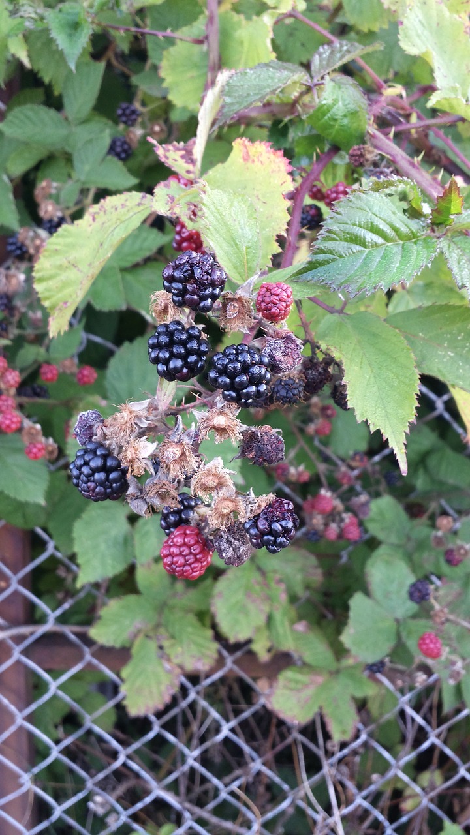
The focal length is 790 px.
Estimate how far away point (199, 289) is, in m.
0.23
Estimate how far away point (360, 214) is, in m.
0.27
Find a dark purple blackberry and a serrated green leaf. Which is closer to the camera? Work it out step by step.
Dark purple blackberry: at (194, 280), depth ≈ 23.4 cm
Serrated green leaf: at (375, 373), depth ≈ 27.7 cm
Comparison: 23.4 < 27.7
Answer: dark purple blackberry
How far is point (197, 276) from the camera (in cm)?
23.3
